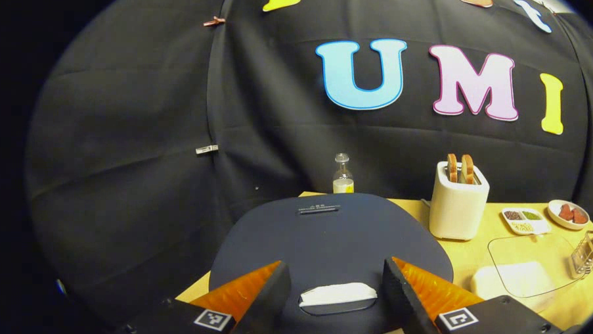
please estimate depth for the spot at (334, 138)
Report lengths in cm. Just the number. 74.7
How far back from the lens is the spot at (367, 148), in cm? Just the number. 70.9
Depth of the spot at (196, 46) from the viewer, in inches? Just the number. 29.1
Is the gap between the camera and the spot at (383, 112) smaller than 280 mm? no
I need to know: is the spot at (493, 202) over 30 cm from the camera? yes
